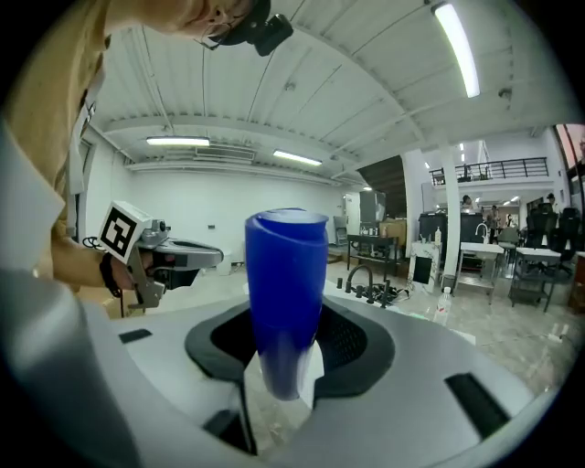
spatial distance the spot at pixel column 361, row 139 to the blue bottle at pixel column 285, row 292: 3.41 m
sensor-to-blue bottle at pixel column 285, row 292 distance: 0.05 m
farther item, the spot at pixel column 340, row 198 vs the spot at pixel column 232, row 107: the spot at pixel column 340, row 198
